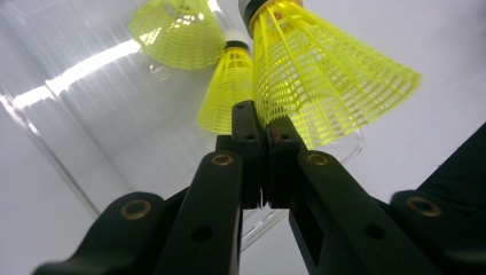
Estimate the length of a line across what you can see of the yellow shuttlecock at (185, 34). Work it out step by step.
Actual size ≈ 7.0 cm
Endpoints: (133, 34), (221, 34)
Apparent size = 221 − 133 = 88 px
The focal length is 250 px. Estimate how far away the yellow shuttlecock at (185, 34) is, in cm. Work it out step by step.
Distance from the camera = focal length × actual size ÷ apparent size = 250 × 7.0 ÷ 88 = 19.9 cm
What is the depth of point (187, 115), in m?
0.211
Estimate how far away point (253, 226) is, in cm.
22.4
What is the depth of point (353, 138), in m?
0.256
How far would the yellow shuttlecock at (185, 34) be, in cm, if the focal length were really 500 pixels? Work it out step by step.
Distance from the camera = focal length × actual size ÷ apparent size = 500 × 7.0 ÷ 88 = 39.8 cm
